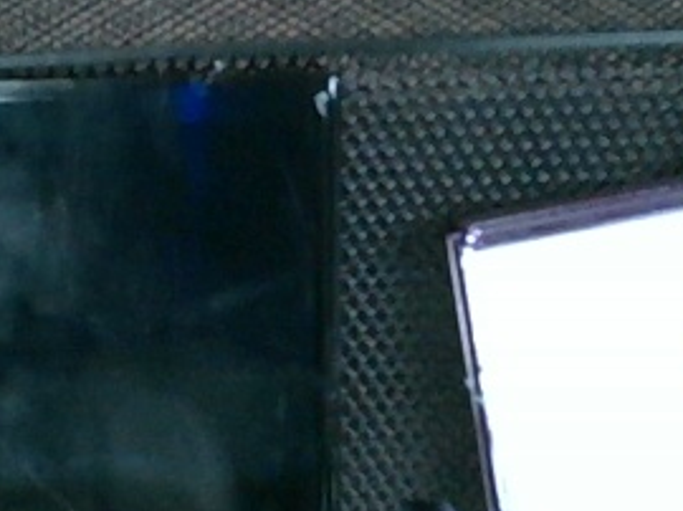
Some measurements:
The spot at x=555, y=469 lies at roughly 17.2 centimetres from the camera.
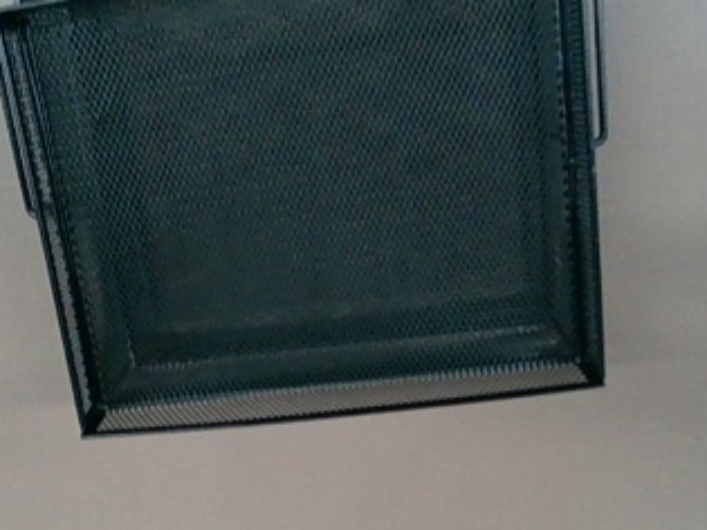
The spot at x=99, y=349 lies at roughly 43.0 centimetres from the camera.
